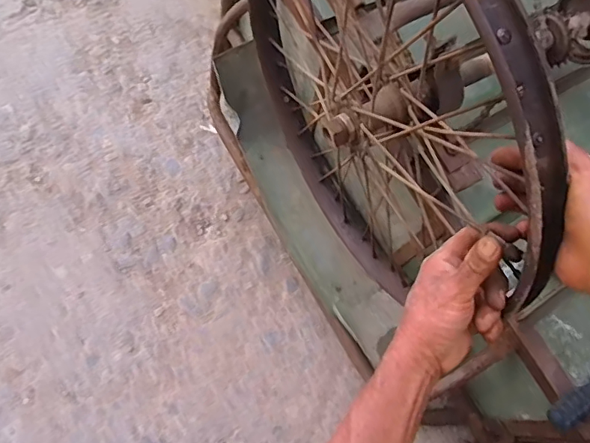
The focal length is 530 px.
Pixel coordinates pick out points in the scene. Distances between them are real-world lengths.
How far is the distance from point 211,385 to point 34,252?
43.9 centimetres

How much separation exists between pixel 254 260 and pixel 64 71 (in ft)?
2.255

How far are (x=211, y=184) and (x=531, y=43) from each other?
0.868 metres

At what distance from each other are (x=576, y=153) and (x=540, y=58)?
86mm

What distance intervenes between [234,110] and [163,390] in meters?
0.480

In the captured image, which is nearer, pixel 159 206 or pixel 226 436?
pixel 226 436

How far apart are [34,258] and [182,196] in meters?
0.287

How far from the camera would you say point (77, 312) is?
1.013m

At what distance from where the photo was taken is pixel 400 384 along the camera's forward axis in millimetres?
436

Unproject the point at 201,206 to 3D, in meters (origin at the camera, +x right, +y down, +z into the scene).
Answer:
(-0.186, -0.034, 1.121)

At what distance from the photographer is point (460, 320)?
0.436 metres

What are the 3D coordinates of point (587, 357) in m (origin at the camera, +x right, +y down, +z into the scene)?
(0.379, 0.175, 0.649)

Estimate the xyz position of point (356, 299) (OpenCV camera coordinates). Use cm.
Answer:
(10.6, 12.6, 87.0)

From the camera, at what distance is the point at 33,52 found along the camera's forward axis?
1359 mm

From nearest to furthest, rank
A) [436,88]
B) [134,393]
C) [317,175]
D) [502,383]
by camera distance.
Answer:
[436,88], [502,383], [317,175], [134,393]

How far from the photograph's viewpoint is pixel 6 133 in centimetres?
122.9

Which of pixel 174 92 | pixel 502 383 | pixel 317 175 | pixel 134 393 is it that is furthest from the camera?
pixel 174 92

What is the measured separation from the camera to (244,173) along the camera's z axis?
0.936 metres

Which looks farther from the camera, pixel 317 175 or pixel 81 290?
pixel 81 290

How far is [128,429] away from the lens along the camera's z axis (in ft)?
2.969

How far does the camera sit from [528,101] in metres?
0.364

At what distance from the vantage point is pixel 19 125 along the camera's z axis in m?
1.239
